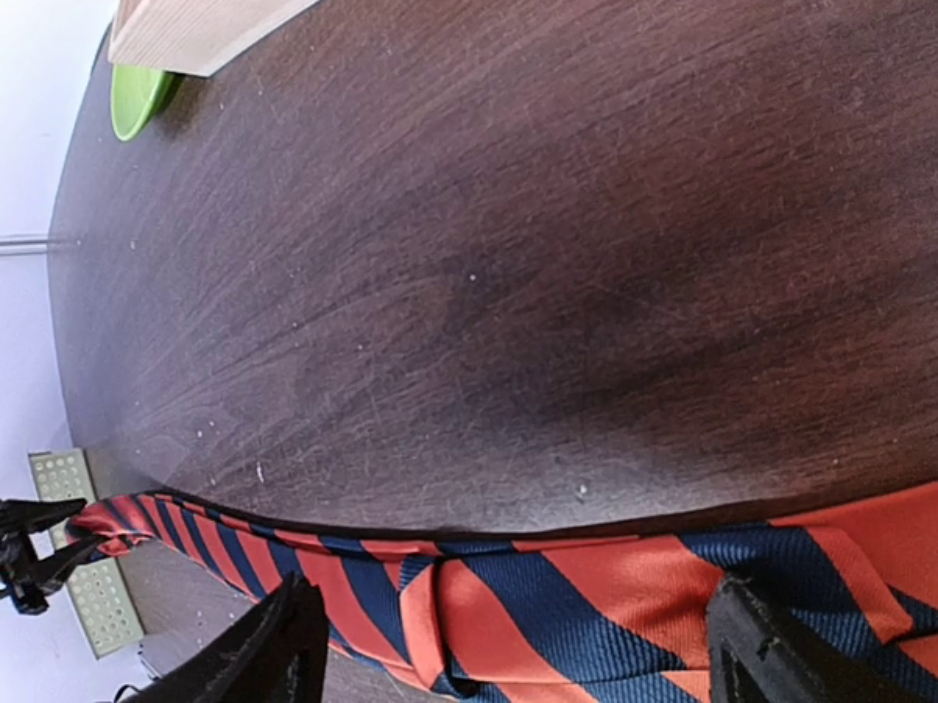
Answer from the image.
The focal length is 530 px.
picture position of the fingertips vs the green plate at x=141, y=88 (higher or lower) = Lower.
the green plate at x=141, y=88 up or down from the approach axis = Up.
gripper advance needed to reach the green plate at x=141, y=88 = 9.4 in.
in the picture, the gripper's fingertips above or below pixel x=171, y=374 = Below.
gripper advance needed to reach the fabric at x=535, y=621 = 0.5 in.
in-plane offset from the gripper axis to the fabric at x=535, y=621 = 0.2 in right, then 0.9 in down.
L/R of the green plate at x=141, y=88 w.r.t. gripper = Left.
